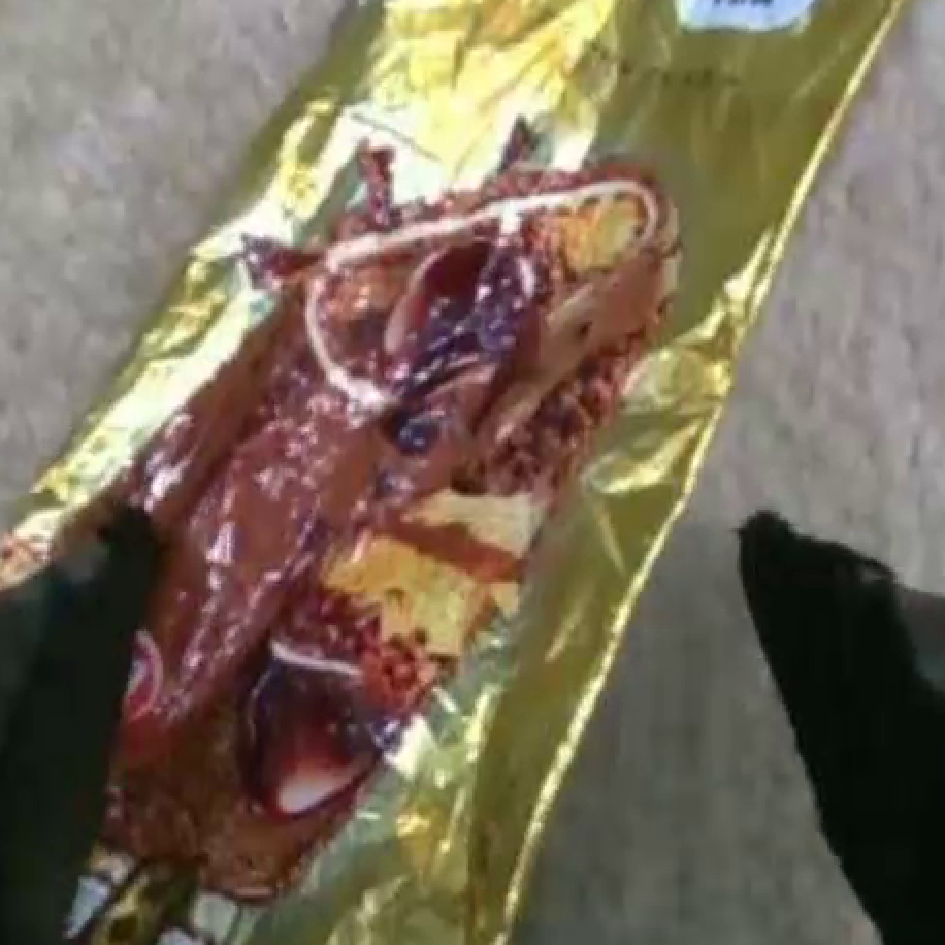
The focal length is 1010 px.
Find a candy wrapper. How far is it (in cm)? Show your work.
Location: (413, 407)
Endpoints: (119, 379), (633, 605)
Apparent size = √((633 - 119)² + (605 - 379)²) = 561 px
Physical size ≈ 7.2 cm
Depth = focal length × physical size / apparent size = 1010 × 7.2 / 561 = 13.0 cm
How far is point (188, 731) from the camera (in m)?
0.126
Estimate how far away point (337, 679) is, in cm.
12.5
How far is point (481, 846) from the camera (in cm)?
11.9
